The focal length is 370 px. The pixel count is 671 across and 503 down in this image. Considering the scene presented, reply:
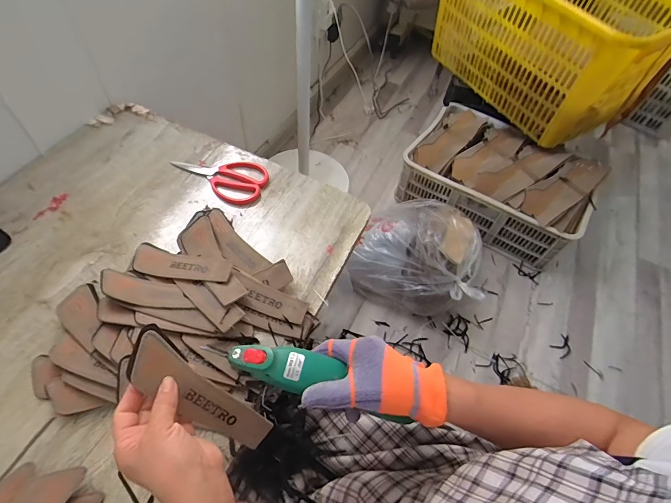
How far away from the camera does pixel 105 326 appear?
0.481 meters

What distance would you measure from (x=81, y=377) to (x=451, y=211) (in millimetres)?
965

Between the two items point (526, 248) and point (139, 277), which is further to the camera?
point (526, 248)

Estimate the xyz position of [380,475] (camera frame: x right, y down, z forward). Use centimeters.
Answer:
(5.3, 26.2, 42.7)

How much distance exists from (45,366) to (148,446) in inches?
10.40

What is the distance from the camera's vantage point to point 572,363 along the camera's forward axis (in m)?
1.116

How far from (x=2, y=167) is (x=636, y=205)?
203.4 cm

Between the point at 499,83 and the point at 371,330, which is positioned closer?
the point at 371,330

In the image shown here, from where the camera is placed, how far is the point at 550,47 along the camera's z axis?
105.4 centimetres

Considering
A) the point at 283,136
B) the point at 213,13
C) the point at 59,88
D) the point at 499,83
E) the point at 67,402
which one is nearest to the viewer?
the point at 67,402

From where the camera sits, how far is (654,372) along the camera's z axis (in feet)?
3.689

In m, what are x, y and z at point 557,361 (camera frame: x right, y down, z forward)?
(0.677, 0.336, 1.117)

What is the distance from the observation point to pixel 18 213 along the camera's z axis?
0.611 m

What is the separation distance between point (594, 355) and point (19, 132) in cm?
153.5

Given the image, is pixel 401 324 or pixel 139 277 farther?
pixel 401 324

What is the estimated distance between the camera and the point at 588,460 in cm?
28.2

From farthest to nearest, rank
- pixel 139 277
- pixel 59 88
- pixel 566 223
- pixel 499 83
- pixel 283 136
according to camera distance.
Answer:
pixel 283 136, pixel 499 83, pixel 566 223, pixel 59 88, pixel 139 277

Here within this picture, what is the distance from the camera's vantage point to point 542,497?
0.267 meters

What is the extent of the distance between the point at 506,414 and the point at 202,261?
440 millimetres

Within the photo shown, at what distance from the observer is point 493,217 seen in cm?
122.5

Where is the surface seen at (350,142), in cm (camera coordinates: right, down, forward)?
(6.8, -48.0, 161.2)

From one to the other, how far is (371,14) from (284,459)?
2228mm

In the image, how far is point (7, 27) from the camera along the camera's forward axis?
573 mm
